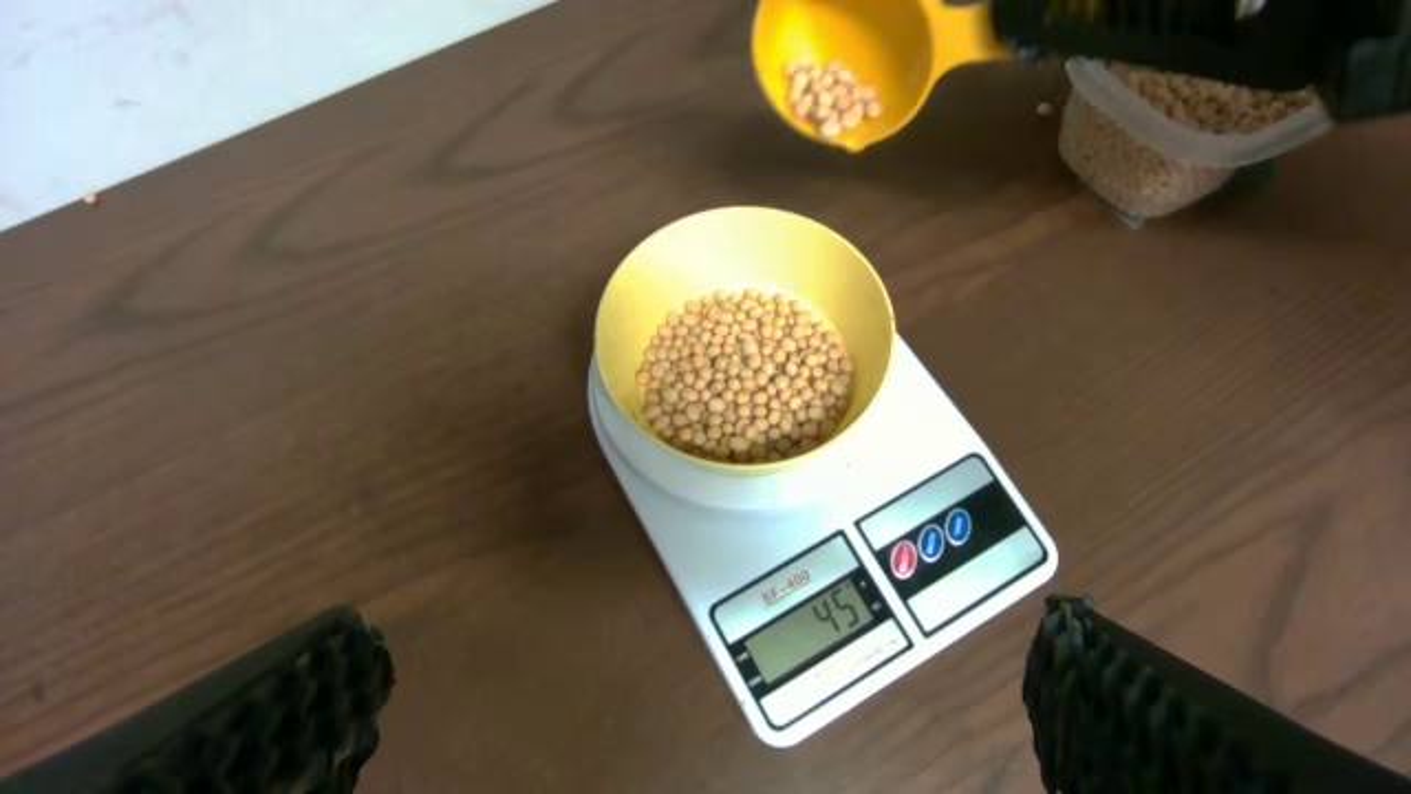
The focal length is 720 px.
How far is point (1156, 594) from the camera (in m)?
0.314
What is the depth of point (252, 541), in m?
0.340
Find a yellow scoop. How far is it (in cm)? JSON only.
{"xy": [898, 40], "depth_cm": 23.4}
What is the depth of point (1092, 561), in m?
0.322
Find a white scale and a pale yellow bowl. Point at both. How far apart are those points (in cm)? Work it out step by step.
White scale: pixel (845, 561), depth ~ 30.7 cm
Pale yellow bowl: pixel (733, 245), depth ~ 32.2 cm
Offset in the image plane ~ 14.6 cm
Depth offset = 32.2 - 30.7 = 1.5 cm
Total distance = sqrt(offset in the image plane**2 + depth offset**2) = sqrt(14.6**2 + 1.5**2) = 14.7 cm
